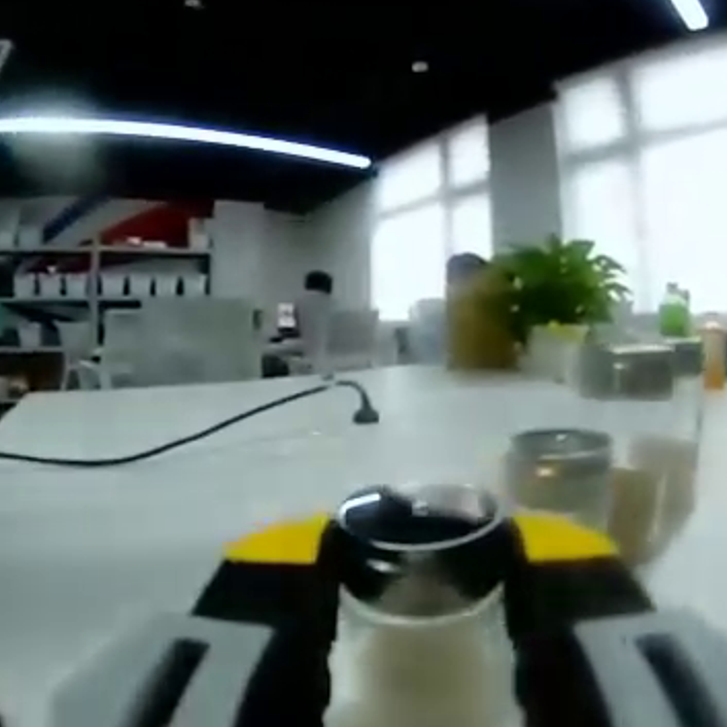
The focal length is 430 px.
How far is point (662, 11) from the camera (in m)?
1.929
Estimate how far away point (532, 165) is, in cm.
303.3
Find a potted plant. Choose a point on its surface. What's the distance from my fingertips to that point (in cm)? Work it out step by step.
Where the fingertips would meet: pixel (415, 495), depth ≈ 12.4 cm
Potted plant: pixel (565, 289), depth ≈ 100.5 cm
Ahead = object depth − fingertip depth = 100.5 − 12.4 = 88.1 cm
Right of the fingertips ≈ 34.7 cm
Down from the fingertips ≈ -15.0 cm
Straight-line distance = √(ahead² + right² + down²) = √(88.1² + 34.7² + (-15.0)²) = 95.9 cm
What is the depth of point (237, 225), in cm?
498.3
